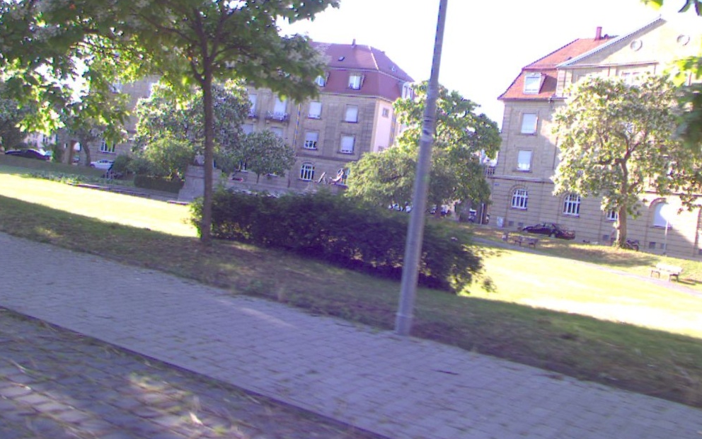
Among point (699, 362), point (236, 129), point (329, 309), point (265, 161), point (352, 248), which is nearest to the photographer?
point (699, 362)

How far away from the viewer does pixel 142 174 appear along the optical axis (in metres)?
67.3

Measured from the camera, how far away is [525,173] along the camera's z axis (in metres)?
77.0

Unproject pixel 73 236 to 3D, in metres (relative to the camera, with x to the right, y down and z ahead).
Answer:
(-4.39, 0.26, 11.30)

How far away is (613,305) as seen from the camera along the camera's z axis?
2037cm

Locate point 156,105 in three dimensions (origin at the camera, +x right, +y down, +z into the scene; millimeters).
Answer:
(-22072, -12425, 80153)

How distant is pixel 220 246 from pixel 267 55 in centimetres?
312

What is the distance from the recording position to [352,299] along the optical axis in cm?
828

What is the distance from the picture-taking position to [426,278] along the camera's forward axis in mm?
10761

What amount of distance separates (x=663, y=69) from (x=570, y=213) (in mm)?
63934

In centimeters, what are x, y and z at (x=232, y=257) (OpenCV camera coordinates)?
(-173, 53, 1032)

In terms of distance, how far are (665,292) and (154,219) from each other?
71.6 feet

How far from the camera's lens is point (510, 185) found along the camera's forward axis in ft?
256

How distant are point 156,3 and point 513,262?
26844mm

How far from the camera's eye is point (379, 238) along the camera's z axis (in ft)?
35.9

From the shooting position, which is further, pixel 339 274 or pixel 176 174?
pixel 176 174

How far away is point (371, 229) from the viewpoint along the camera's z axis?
11136mm

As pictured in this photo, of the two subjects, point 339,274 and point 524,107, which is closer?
point 339,274

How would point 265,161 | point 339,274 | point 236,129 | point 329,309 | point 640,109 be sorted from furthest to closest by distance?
point 236,129 → point 265,161 → point 640,109 → point 339,274 → point 329,309

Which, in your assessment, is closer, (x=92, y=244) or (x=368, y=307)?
(x=368, y=307)

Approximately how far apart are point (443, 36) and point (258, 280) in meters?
3.74

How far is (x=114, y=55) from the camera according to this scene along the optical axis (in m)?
20.2

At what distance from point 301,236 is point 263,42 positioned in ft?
10.8
